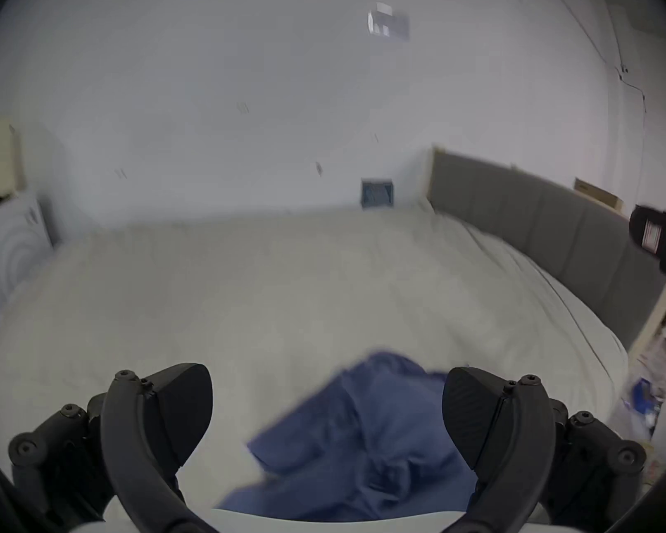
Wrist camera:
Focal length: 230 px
Relative to the camera, point (448, 254) sits at a depth of 693 millimeters.
Relative to the camera, point (138, 288) sits at a depth of 484 millimeters.
When point (321, 108) and point (370, 242) are compared by distance to the camera, the closer is point (370, 242).
The distance from the camera to point (291, 191) is 1048 millimeters.
The estimated distance from point (370, 242) to point (208, 249) is 528 millimeters.
Point (208, 249) is more remote from the camera than point (146, 344) by 339 millimeters.
Straight-line distance, point (321, 108) to point (138, 288): 980 millimeters.
